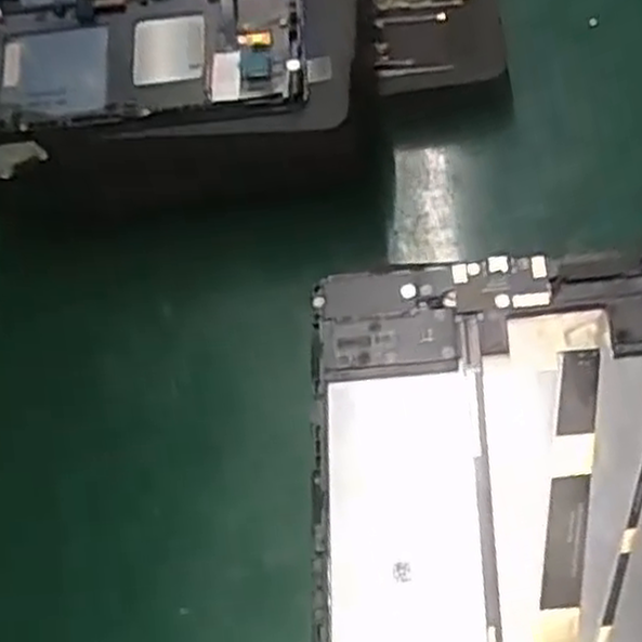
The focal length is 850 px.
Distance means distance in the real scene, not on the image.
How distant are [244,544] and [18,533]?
0.10 m

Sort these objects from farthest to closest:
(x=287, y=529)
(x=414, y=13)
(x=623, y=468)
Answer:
(x=414, y=13) → (x=287, y=529) → (x=623, y=468)

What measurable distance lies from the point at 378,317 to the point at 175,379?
0.313ft

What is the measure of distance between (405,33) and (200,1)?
0.331 ft

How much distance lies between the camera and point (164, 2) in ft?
1.19

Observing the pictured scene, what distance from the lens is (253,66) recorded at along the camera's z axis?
1.110 ft

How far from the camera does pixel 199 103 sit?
341mm

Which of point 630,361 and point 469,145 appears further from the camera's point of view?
point 469,145

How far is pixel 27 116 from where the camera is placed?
1.155 feet

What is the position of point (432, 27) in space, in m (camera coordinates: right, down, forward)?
(0.055, -0.137, 0.410)

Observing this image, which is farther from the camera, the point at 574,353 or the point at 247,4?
the point at 247,4

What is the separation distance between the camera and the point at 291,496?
1.112 feet

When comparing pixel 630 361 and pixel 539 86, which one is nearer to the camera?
pixel 630 361

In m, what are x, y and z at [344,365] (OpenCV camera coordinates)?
(0.010, 0.018, 0.328)

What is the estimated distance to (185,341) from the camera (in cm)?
37.3

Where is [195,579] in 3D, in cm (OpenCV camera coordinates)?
(-4.8, 10.2, 33.4)

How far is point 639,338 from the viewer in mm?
304

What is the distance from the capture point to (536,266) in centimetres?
32.4

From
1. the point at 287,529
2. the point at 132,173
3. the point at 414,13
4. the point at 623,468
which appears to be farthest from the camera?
the point at 414,13

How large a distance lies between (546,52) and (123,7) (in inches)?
7.24

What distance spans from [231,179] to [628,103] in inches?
7.20

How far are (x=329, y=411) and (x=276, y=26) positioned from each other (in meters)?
0.15

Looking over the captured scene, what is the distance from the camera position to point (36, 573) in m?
0.36
